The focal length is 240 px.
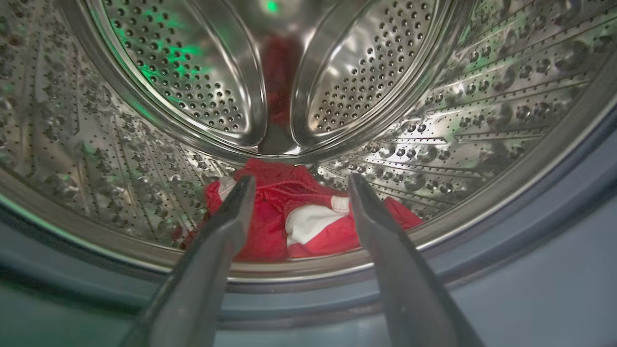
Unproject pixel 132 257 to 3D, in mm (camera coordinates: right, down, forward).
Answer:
(-107, 54, 143)

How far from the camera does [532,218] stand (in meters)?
0.132

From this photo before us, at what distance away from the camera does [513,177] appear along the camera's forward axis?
0.501 ft

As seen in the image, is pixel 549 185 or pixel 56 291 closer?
pixel 56 291

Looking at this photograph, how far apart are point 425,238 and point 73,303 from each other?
0.210 meters

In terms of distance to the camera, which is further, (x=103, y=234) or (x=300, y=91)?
(x=300, y=91)

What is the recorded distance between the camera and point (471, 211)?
164mm

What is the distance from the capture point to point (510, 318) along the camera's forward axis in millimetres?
117

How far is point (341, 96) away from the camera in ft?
1.355

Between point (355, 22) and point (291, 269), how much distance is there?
1.181ft

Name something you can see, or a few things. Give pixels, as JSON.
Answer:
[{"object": "perforated steel drum", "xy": [182, 73]}]

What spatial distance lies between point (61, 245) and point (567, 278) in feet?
0.835

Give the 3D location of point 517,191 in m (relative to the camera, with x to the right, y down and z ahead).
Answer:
(0.133, 0.014, 0.145)

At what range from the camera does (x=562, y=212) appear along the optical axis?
0.121 metres

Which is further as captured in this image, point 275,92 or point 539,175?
point 275,92

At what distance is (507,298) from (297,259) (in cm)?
13.9

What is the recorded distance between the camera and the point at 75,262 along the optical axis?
4.68 inches

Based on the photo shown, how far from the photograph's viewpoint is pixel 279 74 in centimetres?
38.7
